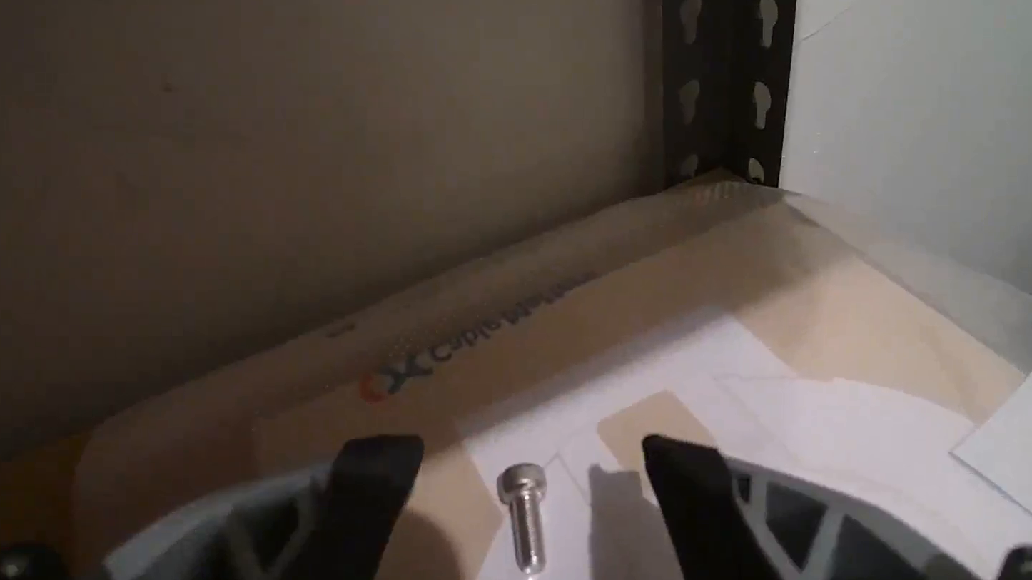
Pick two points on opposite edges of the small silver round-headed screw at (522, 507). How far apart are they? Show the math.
Actual size: about 2.5 cm
Edges: (522, 463), (522, 572)
Size in pixels = 572 - 463 = 109 px
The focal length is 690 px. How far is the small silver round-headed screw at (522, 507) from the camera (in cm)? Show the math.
Distance = focal length * actual size / size in pixels = 690 * 2.5 / 109 = 15.8 cm
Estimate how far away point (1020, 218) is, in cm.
55.6
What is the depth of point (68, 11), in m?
0.188
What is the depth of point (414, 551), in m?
0.147
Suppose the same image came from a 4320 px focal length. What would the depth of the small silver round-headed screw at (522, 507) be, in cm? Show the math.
Distance = focal length * actual size / size in pixels = 4320 * 2.5 / 109 = 99.1 cm
